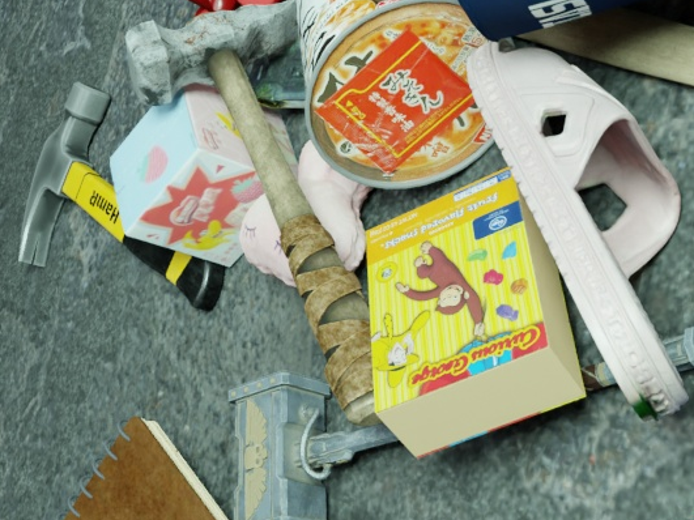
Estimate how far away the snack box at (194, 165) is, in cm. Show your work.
Endpoints: (201, 85), (203, 259)
Actual size ≈ 12.2 cm
Size in the image = sqrt((203 - 201)^2 + (259 - 85)^2) = 174 px
Focal length ≈ 1200 px
Depth = focal length * actual size / size in the image = 1200 * 12.2 / 174 = 84.1 cm
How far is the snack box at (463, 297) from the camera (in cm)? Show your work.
Endpoints: (417, 207), (497, 429)
Actual size ≈ 11.9 cm
Size in the image = sqrt((497 - 417)^2 + (429 - 207)^2) = 236 px
Depth = focal length * actual size / size in the image = 1200 * 11.9 / 236 = 60.5 cm
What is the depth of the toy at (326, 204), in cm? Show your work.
Endpoints: (360, 183), (284, 284)
Actual size ≈ 8.1 cm
Size in the image = sqrt((360 - 284)^2 + (284 - 183)^2) = 126 px
Depth = focal length * actual size / size in the image = 1200 * 8.1 / 126 = 77.1 cm
